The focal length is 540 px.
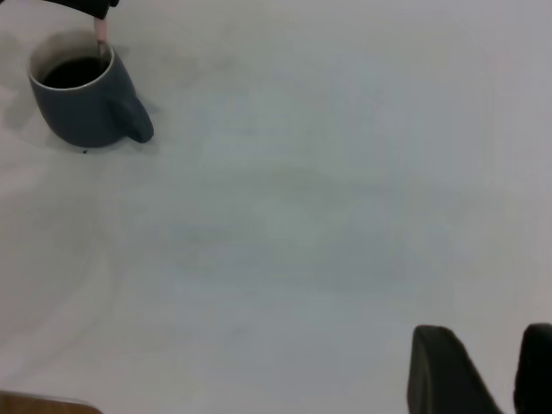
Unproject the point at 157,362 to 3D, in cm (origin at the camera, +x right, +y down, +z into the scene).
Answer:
(-10.1, 13.3, 46.4)

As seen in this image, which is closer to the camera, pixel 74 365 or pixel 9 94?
pixel 74 365

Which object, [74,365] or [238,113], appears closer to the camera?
[74,365]

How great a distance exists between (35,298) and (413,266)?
0.35 meters

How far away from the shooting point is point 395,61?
64.9 cm

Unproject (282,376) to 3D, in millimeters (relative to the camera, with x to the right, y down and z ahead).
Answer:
(5, 144, 460)

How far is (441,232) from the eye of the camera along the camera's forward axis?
0.54 m

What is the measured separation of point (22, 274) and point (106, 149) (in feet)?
0.50

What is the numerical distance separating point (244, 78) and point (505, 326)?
0.38 metres

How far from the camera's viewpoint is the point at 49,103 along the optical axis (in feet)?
1.73

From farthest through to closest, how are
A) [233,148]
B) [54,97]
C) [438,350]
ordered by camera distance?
[233,148], [54,97], [438,350]

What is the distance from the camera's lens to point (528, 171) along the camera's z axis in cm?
57.4

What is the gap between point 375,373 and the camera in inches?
18.27

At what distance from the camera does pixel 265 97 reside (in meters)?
0.62

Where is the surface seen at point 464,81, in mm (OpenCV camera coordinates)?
(216, -144, 635)

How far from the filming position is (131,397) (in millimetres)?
449

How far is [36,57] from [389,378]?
0.44 m

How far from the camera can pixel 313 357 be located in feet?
1.54

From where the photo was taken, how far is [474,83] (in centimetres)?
63.3

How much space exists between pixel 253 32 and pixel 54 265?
359mm

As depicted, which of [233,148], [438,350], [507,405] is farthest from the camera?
[233,148]

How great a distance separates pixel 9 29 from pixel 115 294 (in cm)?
38.0
